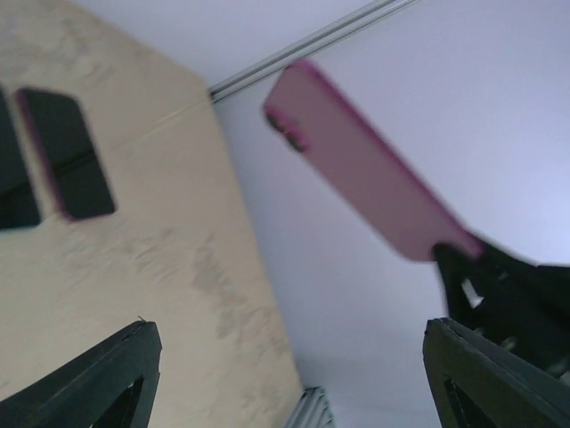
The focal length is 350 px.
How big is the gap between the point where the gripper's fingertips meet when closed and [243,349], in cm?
51.8

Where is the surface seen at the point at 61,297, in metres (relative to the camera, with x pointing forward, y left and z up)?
(0.327, 0.214, -0.078)

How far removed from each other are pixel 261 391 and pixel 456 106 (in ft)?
2.080

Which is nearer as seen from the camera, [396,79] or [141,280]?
[141,280]

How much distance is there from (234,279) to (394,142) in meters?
0.419

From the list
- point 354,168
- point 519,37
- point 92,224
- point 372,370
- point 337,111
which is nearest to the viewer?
point 337,111

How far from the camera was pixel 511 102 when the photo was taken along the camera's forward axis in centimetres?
63.9

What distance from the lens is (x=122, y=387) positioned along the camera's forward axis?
0.249 ft

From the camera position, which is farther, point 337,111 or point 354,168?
point 354,168

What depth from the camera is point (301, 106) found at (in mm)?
181

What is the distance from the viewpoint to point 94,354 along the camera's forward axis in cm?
7.1

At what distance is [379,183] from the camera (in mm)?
190

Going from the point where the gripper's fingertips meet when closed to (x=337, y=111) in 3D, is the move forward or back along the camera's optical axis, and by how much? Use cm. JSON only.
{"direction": "forward", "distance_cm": 7.0}

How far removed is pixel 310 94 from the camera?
0.169m

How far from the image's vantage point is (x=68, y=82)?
0.417 m

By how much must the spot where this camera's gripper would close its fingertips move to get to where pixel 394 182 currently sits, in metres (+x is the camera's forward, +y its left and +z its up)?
(0.084, -0.054, 0.051)

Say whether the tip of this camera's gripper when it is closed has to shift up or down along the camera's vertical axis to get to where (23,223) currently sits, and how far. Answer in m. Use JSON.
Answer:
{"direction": "up", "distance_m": 0.026}

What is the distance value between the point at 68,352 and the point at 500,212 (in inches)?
27.79

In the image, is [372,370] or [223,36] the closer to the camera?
[223,36]

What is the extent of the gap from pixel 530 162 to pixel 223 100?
2.144ft

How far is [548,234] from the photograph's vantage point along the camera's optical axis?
2.067 ft

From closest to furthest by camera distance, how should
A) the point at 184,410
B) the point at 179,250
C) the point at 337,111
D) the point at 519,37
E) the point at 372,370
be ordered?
the point at 337,111 → the point at 184,410 → the point at 179,250 → the point at 519,37 → the point at 372,370

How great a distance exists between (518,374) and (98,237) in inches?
16.18

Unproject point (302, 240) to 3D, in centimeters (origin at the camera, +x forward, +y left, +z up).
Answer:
(78.2, -3.6, -5.6)

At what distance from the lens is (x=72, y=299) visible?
1.106 ft

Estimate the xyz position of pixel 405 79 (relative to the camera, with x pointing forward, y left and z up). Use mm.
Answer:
(697, -240, 272)

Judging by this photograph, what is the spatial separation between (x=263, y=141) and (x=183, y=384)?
0.538 m
